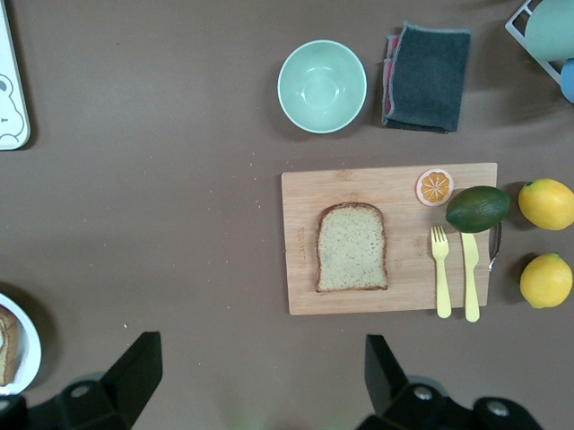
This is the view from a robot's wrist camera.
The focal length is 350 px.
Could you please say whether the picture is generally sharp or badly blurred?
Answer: Generally sharp
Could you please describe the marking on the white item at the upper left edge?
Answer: It has a simple outline drawing of a bear-like cartoon animal.
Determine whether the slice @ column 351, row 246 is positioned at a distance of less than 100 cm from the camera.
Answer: yep
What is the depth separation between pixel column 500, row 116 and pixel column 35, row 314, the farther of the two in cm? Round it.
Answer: about 9 cm
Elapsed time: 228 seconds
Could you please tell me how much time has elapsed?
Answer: 228 seconds
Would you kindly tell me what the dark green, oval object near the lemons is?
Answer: An avocado
